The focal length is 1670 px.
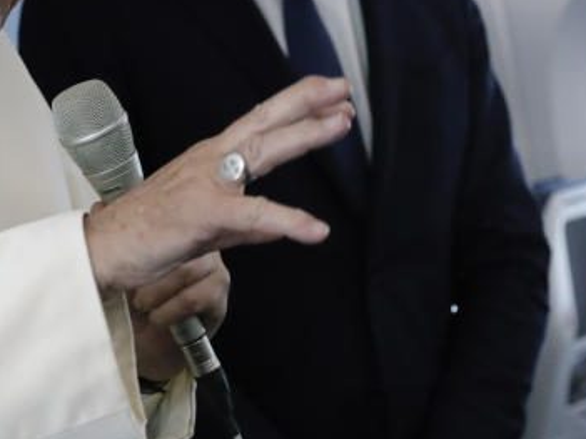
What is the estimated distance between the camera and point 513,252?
2765mm

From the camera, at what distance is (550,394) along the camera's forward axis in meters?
5.10

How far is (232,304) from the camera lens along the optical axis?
2.57m

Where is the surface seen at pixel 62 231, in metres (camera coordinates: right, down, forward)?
(-0.19, 0.01, 1.36)

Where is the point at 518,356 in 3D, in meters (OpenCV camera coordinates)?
(0.36, 0.22, 2.71)

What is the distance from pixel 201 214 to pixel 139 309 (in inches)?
15.5

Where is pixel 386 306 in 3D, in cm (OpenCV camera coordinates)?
(14, 13, 258)

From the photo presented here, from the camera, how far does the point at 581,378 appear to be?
5.25 meters

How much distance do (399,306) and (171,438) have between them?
0.91 metres

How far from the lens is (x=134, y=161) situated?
1.55 meters

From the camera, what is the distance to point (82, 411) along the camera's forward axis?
4.45ft

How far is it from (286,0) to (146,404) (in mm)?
1048

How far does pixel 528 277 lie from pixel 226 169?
5.04 feet

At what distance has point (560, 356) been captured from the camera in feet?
16.6

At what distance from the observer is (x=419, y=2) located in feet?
9.00

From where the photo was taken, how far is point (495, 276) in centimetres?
274

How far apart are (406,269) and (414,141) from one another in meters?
0.20
